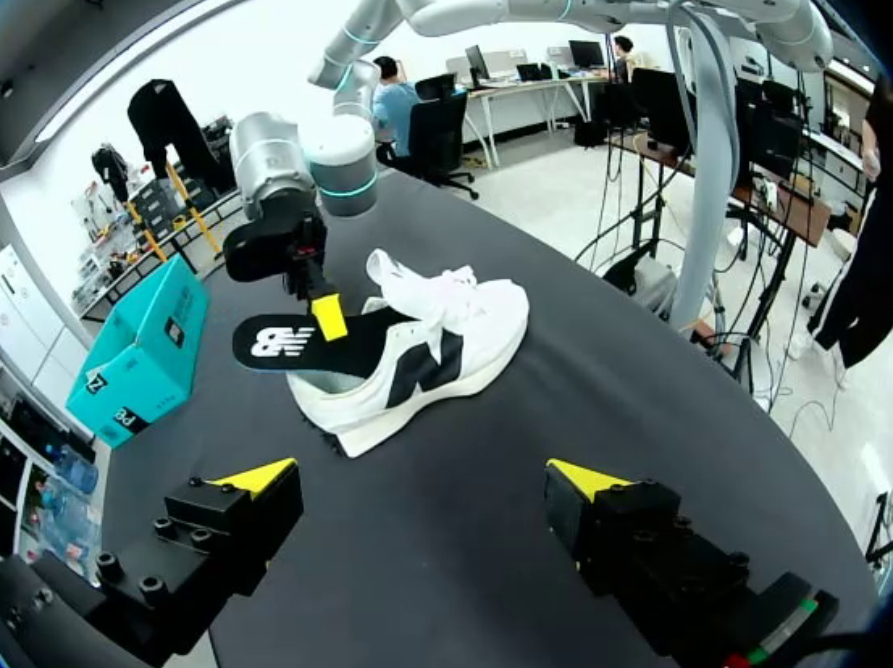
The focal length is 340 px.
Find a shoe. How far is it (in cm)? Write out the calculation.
Position in the image: (464, 329)
Opposite edges: (342, 448), (468, 268)
Size in the image = sqrt((468 - 342)^2 + (448 - 268)^2) = 220 px
Actual size ≈ 24.7 cm
Depth = focal length * actual size / size in the image = 340 * 24.7 / 220 = 38.2 cm
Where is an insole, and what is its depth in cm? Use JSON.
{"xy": [270, 344], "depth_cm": 30.3}
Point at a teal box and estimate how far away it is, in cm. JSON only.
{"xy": [141, 365], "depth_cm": 43.8}
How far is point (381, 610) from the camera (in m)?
0.233
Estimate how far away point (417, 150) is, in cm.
216.5
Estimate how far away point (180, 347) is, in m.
0.558
